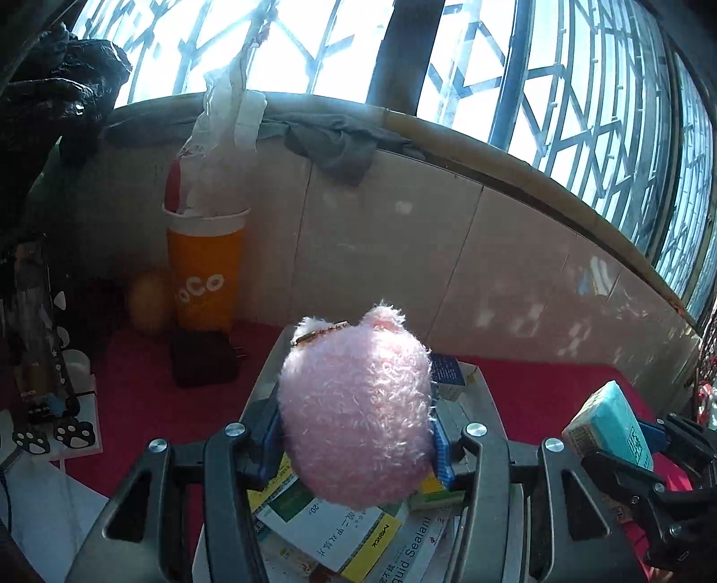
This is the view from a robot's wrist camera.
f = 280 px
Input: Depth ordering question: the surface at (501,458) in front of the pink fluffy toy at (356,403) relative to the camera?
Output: Yes
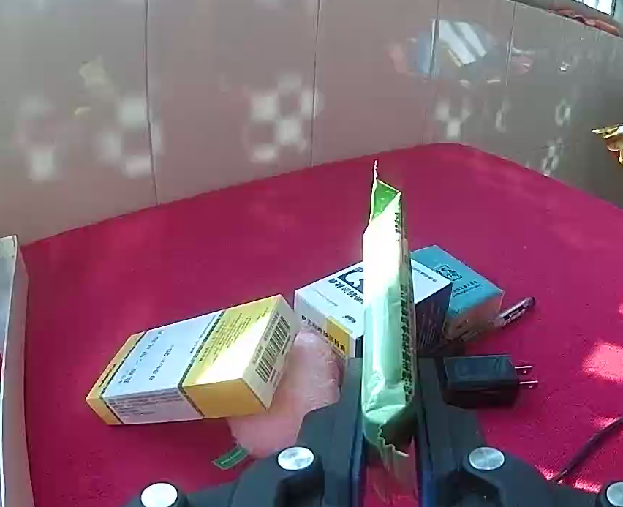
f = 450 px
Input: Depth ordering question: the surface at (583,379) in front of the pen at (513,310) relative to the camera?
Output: Yes
